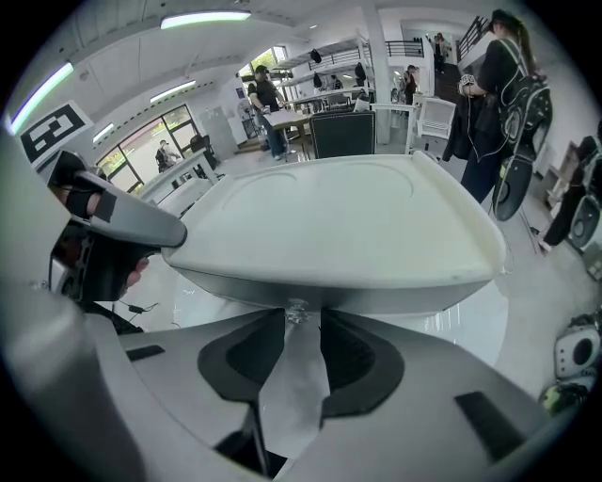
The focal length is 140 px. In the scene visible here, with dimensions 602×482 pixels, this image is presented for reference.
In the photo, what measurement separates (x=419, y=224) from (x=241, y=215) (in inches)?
4.93

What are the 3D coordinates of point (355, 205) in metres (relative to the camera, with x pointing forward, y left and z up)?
(0.088, -0.033, 0.022)

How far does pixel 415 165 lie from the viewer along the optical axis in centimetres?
10.6

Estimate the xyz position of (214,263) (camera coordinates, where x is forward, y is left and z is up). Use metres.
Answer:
(0.081, 0.056, -0.015)

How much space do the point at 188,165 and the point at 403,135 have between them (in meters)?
3.313

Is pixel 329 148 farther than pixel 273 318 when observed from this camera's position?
Yes

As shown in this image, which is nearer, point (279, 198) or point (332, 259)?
point (332, 259)

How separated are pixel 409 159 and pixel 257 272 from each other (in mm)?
170

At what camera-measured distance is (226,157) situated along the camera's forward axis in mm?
4153

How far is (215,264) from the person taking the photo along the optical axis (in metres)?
0.080

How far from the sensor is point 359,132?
0.150 m

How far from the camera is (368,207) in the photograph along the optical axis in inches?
3.33

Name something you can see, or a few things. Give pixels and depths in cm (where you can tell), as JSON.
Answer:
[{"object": "lid", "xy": [338, 221], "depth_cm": 8.2}, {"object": "small clear knob", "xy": [297, 310]}, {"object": "backpack", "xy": [530, 111]}]

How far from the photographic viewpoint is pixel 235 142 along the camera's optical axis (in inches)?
164.35

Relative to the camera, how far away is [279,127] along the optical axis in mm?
1800

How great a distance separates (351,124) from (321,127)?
3.9 cm

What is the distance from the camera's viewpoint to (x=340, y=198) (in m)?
0.096

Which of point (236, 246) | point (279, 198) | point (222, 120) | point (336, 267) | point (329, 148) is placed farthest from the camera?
point (222, 120)
